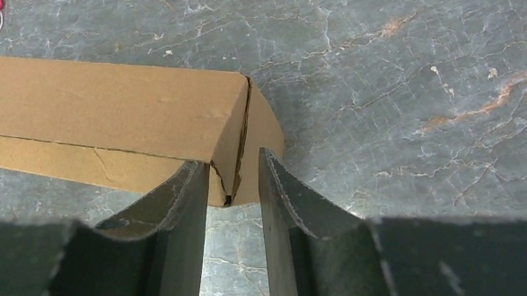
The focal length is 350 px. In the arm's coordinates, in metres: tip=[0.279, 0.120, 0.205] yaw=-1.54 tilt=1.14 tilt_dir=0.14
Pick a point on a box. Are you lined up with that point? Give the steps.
Box: at (112, 126)
Where the gripper would land, going straight down: (243, 160)
Error right in the picture ≈ -0.060 m
Error up in the picture ≈ 0.016 m
Picture right, in the arm's axes = (cos(yaw), sin(yaw)) = (cos(-1.54), sin(-1.54)) = (0.031, -1.000)
Picture up, in the arm's axes = (-sin(yaw), cos(yaw)) = (1.000, 0.031)
Move = error right × picture right + error up × picture up = -0.060 × (0.031, -1.000) + 0.016 × (1.000, 0.031) = (0.014, 0.060) m
New position = tip + move = (0.279, 0.120) + (0.014, 0.060) = (0.293, 0.180) m
Distance to move = √(0.014² + 0.060²) = 0.062 m
Lined up (within 0.02 m)? 0.062 ≥ 0.02, so no
